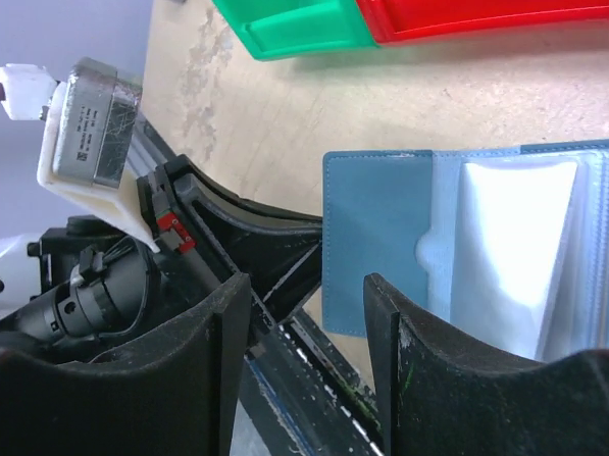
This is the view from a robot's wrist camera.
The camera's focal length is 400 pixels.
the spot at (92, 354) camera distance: 18.8 cm
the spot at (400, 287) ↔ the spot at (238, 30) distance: 20.6 cm
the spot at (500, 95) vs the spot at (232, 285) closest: The spot at (232, 285)
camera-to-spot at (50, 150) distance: 14.2 cm
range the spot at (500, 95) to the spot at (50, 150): 19.4 cm
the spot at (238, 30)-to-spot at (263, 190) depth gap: 7.4 cm
